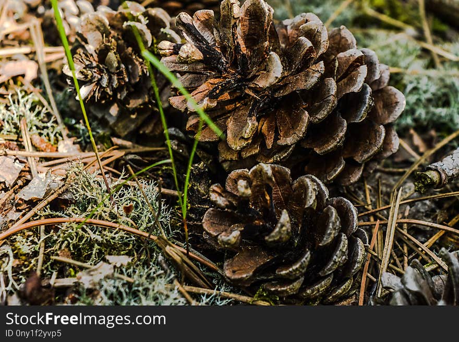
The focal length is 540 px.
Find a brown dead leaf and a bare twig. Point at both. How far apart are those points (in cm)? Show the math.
Brown dead leaf: pixel (36, 188), depth ≈ 16.0 cm
Bare twig: pixel (389, 238), depth ≈ 16.2 cm
Difference in the image plane ≈ 10.7 cm
Depth difference = 16.2 - 16.0 = 0.2 cm
Total distance = sqrt(difference in the image plane^2 + depth difference^2) = sqrt(10.7^2 + 0.2^2) = 10.7 cm
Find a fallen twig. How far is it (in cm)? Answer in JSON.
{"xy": [367, 264], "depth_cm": 15.6}
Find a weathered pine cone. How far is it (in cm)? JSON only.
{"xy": [285, 234], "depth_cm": 13.5}
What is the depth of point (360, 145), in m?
0.166
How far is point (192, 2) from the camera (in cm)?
21.5
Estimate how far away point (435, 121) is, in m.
0.206
